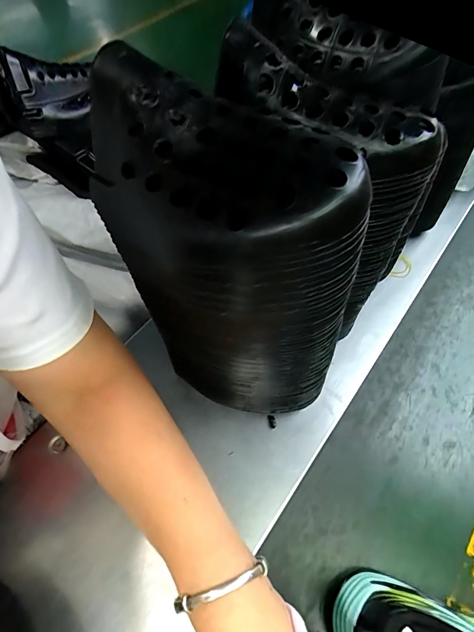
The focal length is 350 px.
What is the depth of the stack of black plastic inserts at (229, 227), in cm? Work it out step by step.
Edge pixels: (106, 45), (306, 406)
True size ≈ 29.7 cm
Size in pixels = √((306 - 106)² + (406 - 45)²) = 413 px
Depth = focal length · true size / size in pixels = 350 · 29.7 / 413 = 25.2 cm
